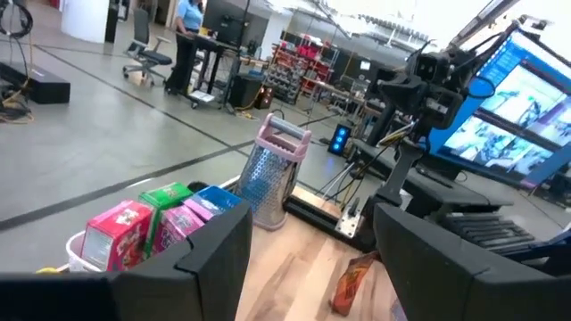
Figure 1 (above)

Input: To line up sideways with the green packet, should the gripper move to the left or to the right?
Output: Left.
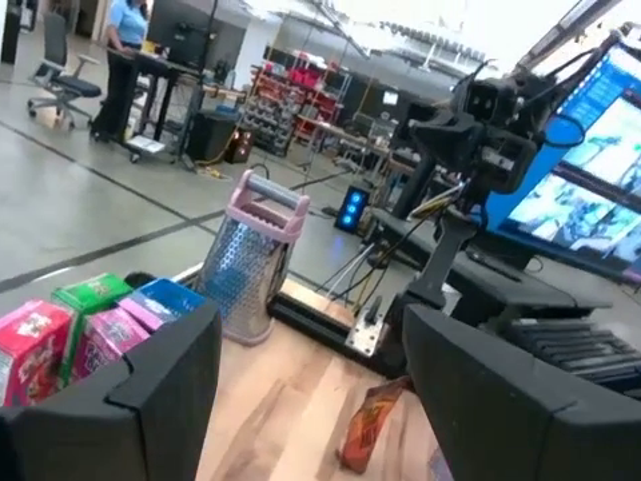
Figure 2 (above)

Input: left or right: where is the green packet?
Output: Left.
